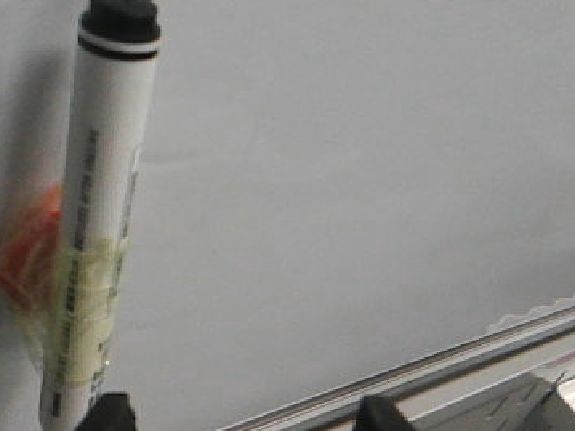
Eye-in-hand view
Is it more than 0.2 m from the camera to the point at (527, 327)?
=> Yep.
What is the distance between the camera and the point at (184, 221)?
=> About 0.212 m.
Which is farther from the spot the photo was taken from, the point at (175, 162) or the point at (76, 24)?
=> The point at (175, 162).
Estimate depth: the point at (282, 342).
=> About 0.288 m.
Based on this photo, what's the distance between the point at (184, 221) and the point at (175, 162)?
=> About 0.022 m.
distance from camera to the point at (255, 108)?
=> About 0.200 m.
